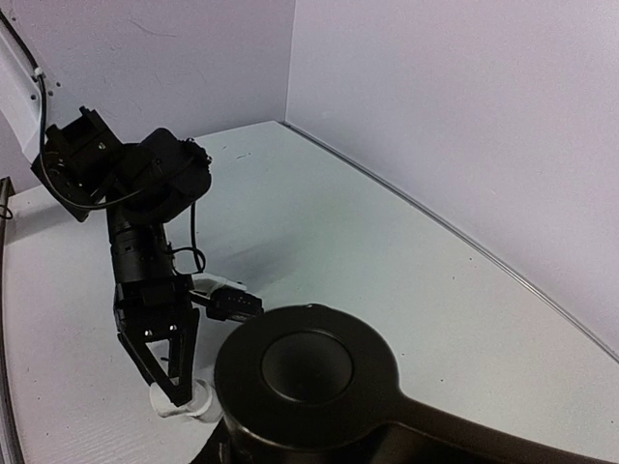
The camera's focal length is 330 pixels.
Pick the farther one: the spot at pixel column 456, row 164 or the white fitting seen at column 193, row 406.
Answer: The spot at pixel column 456, row 164.
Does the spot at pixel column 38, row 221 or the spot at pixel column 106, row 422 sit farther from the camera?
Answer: The spot at pixel column 38, row 221.
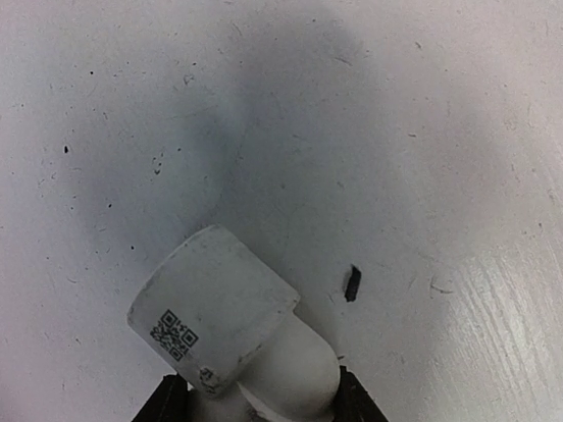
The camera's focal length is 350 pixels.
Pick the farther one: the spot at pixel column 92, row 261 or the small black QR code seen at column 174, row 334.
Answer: The spot at pixel column 92, row 261.
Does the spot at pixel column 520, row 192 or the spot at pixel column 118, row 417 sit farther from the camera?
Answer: The spot at pixel column 118, row 417.
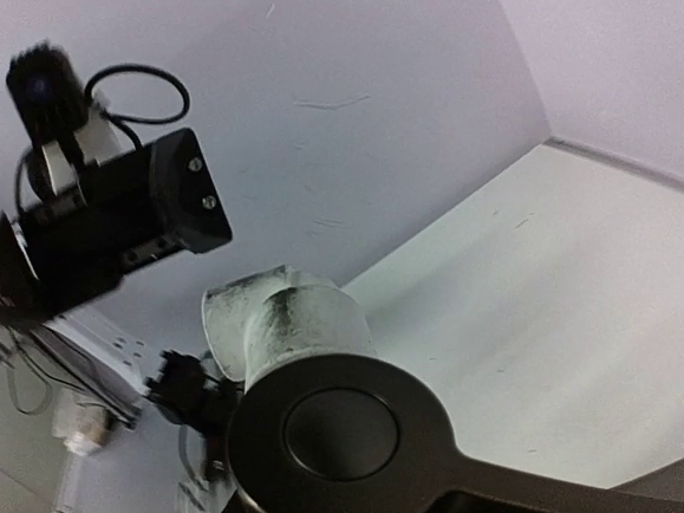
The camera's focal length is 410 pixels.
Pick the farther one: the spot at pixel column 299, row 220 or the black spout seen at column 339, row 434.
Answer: The spot at pixel column 299, row 220.
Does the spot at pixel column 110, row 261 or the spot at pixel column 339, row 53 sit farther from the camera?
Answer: The spot at pixel column 339, row 53.
